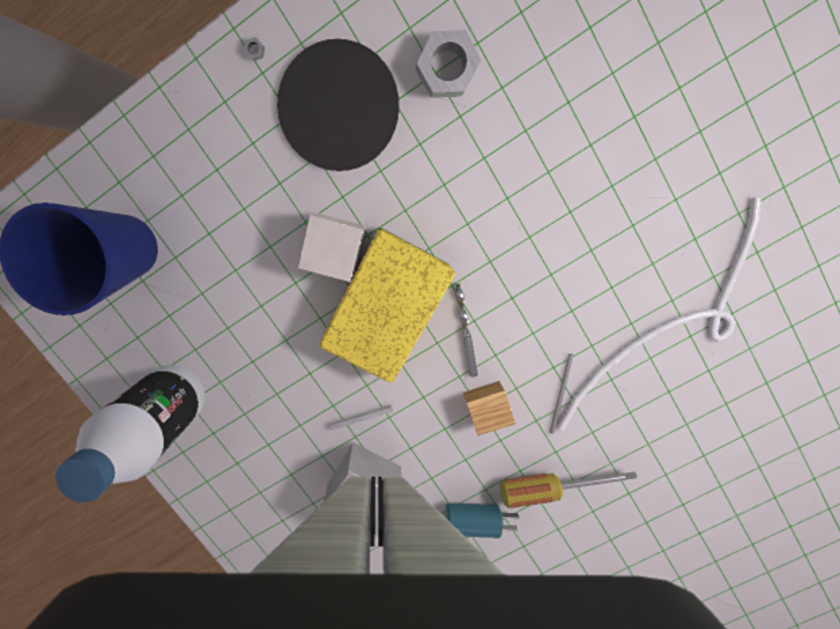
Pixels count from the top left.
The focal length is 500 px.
In this image, the coaster located at (338, 104) sits on the gripper's left.
The side offset from the fingertips to the bottle located at (131, 432) works out to 16.4 cm to the left.
Straight-line range from the fingertips to the drill bit located at (466, 334): 27.9 cm.
To center the block located at (331, 246) on the tool axis, the gripper moves 3.3 cm to the left and 6.3 cm up.
Out of the sponge located at (386, 305) and the block located at (489, 408), the TCP is closer to the sponge.
The axial distance from the jaws to the bottle located at (131, 432) is 18.2 cm.
The scene depth at the coaster located at (338, 104) is 36.9 cm.
To line the gripper up with the cup located at (73, 255), it needs to move 23.0 cm to the left.
